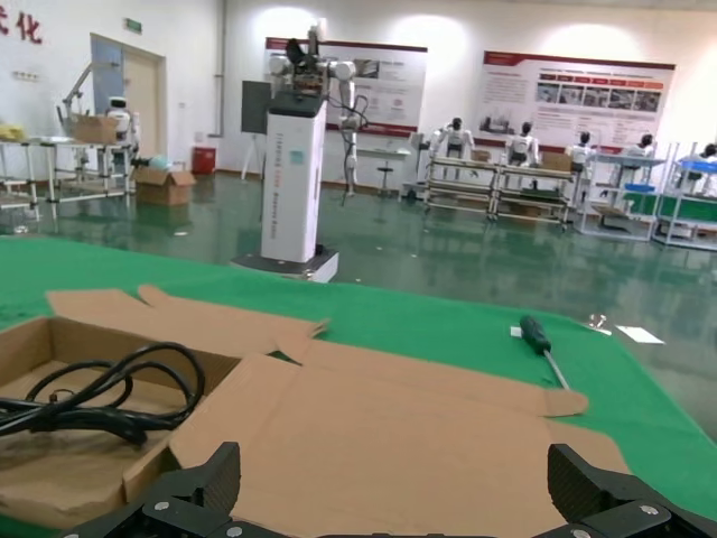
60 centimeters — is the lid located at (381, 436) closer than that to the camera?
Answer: Yep
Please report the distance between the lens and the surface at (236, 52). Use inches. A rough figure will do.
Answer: Approximately 261 inches
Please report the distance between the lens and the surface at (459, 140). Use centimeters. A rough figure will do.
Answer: Approximately 612 centimeters
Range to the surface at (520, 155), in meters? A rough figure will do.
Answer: Approximately 6.00 meters
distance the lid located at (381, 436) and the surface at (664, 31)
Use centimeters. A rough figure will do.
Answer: Approximately 747 centimeters
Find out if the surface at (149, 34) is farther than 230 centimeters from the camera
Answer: Yep
